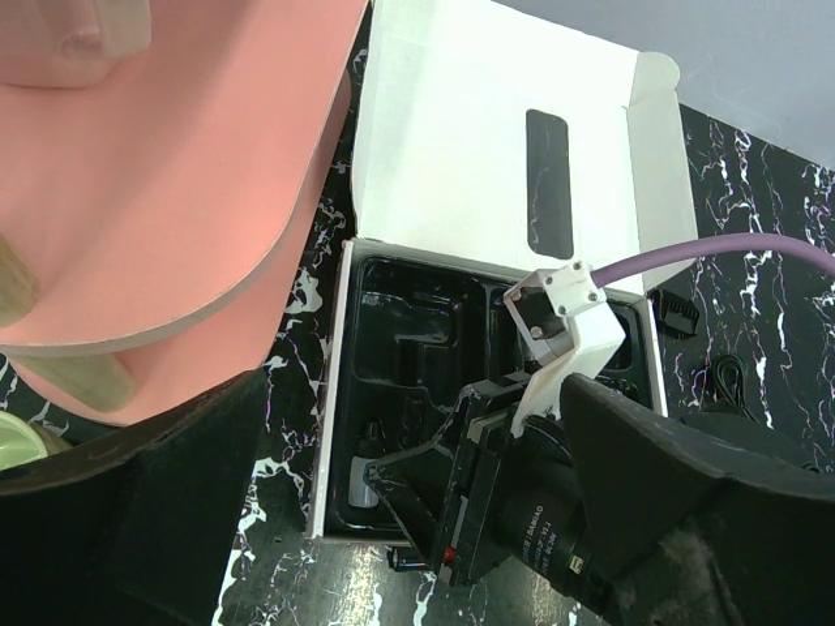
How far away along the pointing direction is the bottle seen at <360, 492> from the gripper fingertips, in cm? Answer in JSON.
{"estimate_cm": 4.3}
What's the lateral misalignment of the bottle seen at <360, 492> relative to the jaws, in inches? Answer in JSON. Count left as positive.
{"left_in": 1.4}
